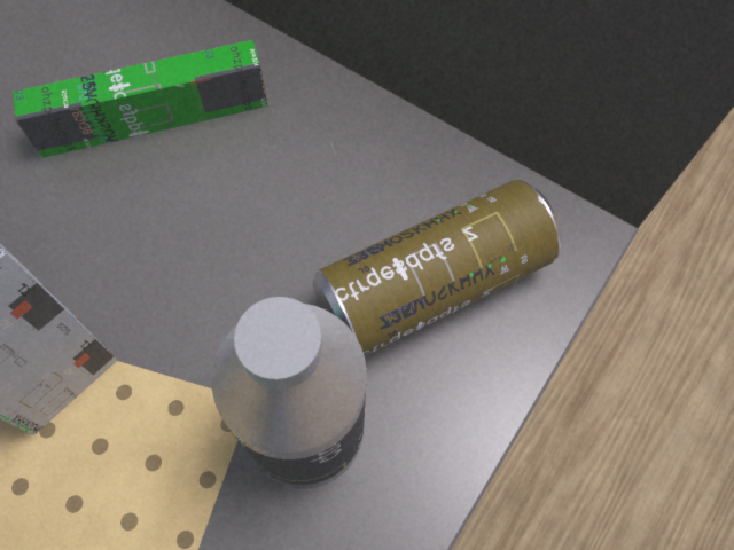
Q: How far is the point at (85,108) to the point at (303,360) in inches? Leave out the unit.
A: 11
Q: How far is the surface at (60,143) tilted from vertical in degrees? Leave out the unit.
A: 0
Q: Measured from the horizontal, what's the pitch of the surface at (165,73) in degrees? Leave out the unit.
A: 0
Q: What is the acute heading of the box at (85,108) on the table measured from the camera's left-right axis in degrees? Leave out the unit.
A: 17
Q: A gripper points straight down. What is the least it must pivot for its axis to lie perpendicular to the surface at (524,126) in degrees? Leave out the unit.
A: 90
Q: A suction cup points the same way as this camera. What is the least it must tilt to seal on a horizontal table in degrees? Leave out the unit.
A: 24
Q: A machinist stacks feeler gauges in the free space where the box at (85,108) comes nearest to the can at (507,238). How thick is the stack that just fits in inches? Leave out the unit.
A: 5
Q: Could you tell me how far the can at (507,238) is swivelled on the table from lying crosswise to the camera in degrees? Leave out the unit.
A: 28
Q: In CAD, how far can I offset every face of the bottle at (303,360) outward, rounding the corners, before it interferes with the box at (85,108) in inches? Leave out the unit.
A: 7
